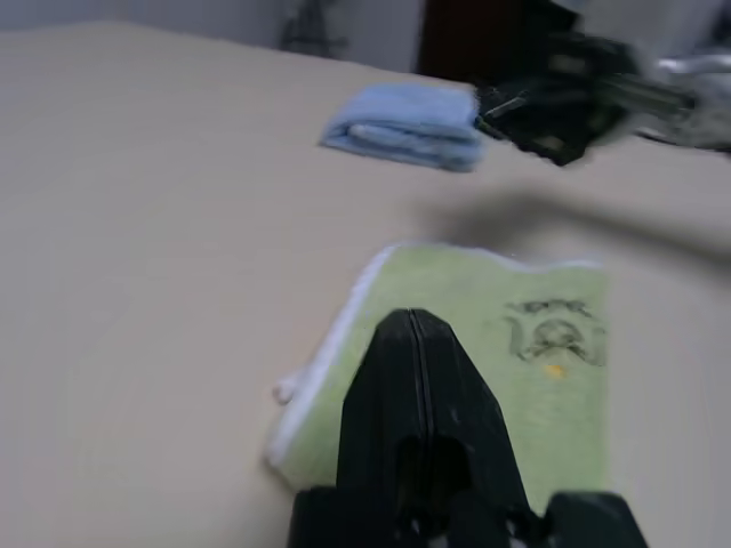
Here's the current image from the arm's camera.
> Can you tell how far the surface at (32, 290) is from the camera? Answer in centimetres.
The surface at (32, 290) sits about 28.3 cm away.
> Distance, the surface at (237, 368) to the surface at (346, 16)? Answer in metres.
Roughly 2.153 m in a straight line.
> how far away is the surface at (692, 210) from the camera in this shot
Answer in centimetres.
About 43.9 cm from the camera.
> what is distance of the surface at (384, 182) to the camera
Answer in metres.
Maybe 0.435 m.
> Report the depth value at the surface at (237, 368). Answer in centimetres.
That's 24.8 cm.
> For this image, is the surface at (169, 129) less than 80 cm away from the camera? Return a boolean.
True
